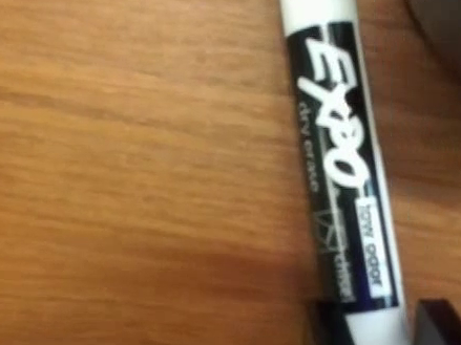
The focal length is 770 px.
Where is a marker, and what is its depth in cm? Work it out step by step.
Pixel: (333, 106)
Opposite edges: (300, 136), (373, 125)
Span in pixels = √((373 - 300)² + (136 - 125)²) = 74 px
True span ≈ 1.7 cm
Distance = focal length · true span / span in pixels = 770 · 1.7 / 74 = 17.7 cm
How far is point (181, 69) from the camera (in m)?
0.194
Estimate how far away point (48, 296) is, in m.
0.197
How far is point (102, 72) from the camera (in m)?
0.195
